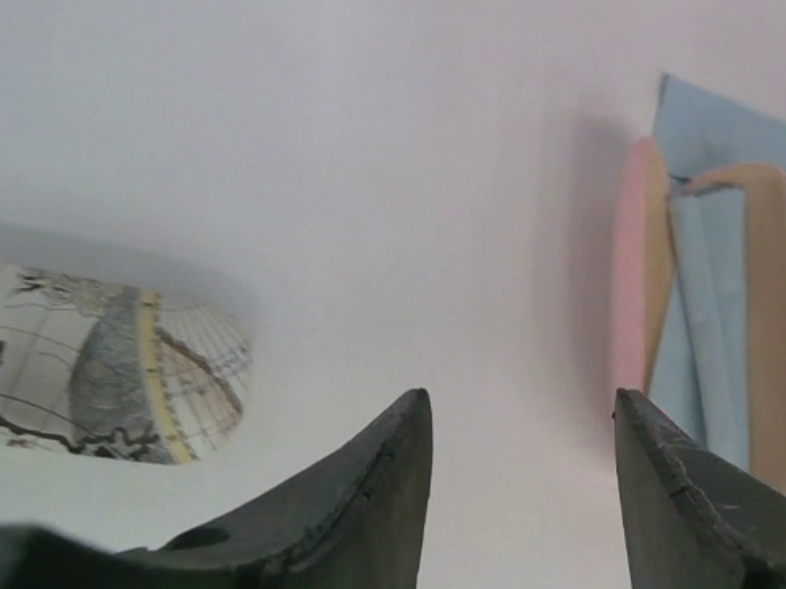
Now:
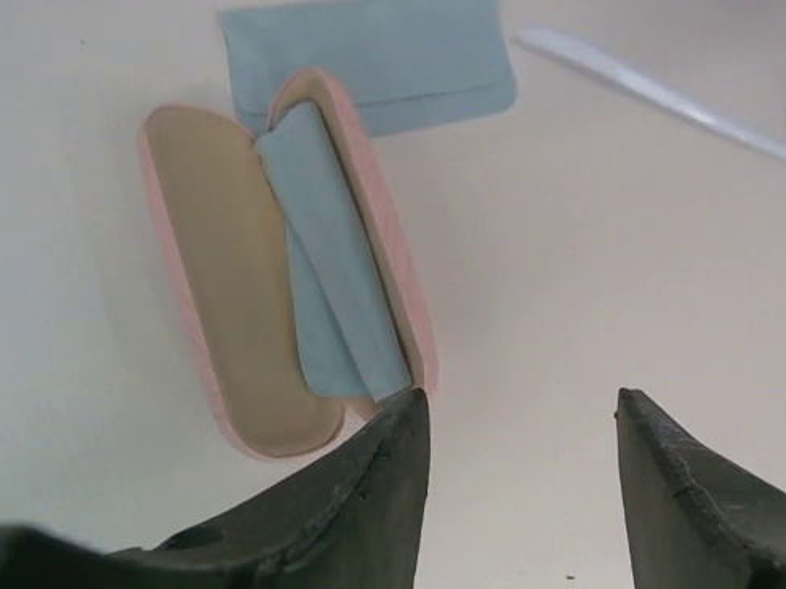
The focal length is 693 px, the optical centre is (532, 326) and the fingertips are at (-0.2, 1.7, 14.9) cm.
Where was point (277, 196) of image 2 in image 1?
[678, 254]
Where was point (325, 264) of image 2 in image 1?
[710, 335]
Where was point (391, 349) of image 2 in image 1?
[745, 436]
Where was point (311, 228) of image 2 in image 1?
[706, 297]
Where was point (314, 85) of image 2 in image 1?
[764, 181]
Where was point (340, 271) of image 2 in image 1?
[724, 346]
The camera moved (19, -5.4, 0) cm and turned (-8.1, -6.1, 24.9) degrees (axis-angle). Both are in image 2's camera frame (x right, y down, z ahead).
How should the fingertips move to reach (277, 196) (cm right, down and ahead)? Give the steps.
Match in image 1: (678, 254)
Lens distortion: small
Corrected for the turn = (678, 254) rotated by (8.1, 6.1, -24.9) degrees = (692, 77)
Disparity in x = 692 − 277 = 415 px
Pixels from centre = 692 − 532 = 160 px
Depth = (focal length × move right − pixels from centre × move ahead) / disparity = (693 × 19 − 160 × 0) / 415 = (13167 − 0) / 415 = 13167 / 415 = 31.7 cm
Right of the camera = (x − centre x) × depth / focal length = (277 − 532) × 31.7 / 693 = -11.7 cm
Down from the camera = (y − centre y) × depth / focal length = (196 − 326) × 31.7 / 693 = -5.9 cm
From the fingertips = (right, down, depth) − fingertips = (-11.7, -5.9, 31.7) − (-0.2, 1.7, 14.9) = (-11.5, -7.6, 16.8) cm
Would closing now pinch that exact spot? no
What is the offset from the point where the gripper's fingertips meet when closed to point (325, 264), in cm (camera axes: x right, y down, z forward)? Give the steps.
Match in image 1: (710, 335)
Lens distortion: small
Corrected for the turn = (710, 335) rotated by (8.1, 6.1, -24.9) degrees = (757, 142)
Disparity in x = 757 − 325 = 432 px
Pixels from centre = 757 − 532 = 225 px
Depth = (focal length × move right − pixels from centre × move ahead) / disparity = (693 × 19 − 225 × 0) / 432 = (13167 − 0) / 432 = 13167 / 432 = 30.5 cm
Right of the camera = (x − centre x) × depth / focal length = (325 − 532) × 30.5 / 693 = -9.1 cm
Down from the camera = (y − centre y) × depth / focal length = (264 − 326) × 30.5 / 693 = -2.7 cm
From the fingertips = (right, down, depth) − fingertips = (-9.1, -2.7, 30.5) − (-0.2, 1.7, 14.9) = (-8.9, -4.4, 15.6) cm
Would closing now pinch that exact spot? no
